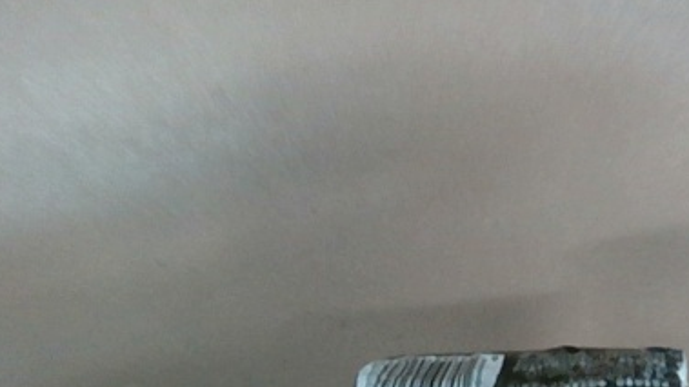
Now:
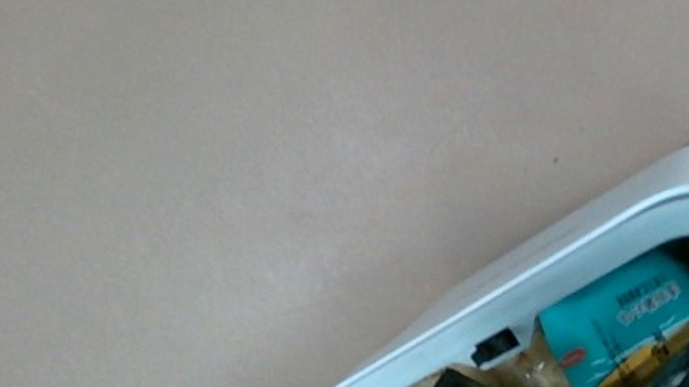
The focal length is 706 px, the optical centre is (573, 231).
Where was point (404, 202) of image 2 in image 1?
out of view
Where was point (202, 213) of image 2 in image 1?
out of view
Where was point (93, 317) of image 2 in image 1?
out of view
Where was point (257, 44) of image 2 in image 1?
out of view
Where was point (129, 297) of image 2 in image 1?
out of view
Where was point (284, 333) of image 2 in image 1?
out of view
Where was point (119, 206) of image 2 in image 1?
out of view
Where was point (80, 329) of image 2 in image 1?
out of view
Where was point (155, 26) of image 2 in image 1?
out of view
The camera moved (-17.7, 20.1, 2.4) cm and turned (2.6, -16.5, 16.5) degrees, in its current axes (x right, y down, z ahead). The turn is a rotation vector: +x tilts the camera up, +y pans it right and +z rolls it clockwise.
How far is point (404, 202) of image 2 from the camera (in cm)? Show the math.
Same point in image 1: out of view, so can't triangulate
Estimated depth ~ 29.5 cm
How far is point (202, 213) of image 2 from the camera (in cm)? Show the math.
Same point in image 1: out of view, so can't triangulate
Estimated depth ~ 31.3 cm
